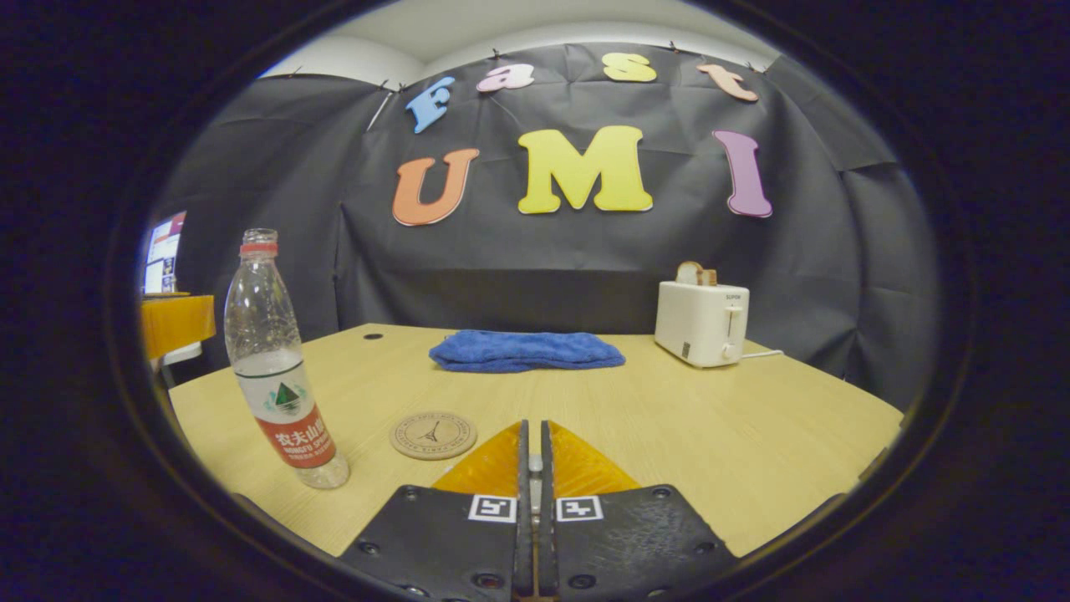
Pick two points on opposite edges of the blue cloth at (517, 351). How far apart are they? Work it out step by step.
True size ≈ 35.7 cm
Edge pixels: (430, 350), (621, 354)
Apparent size = √((621 − 430)² + (354 − 350)²) = 191 px
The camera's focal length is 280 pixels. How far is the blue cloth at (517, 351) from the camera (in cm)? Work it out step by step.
Distance = focal length × true size ÷ apparent size = 280 × 35.7 ÷ 191 = 52.3 cm
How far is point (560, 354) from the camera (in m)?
0.50
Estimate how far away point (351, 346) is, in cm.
59.1
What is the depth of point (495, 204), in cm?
76.0
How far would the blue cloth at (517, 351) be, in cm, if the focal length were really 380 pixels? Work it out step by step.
Distance = focal length × true size ÷ apparent size = 380 × 35.7 ÷ 191 = 71.0 cm
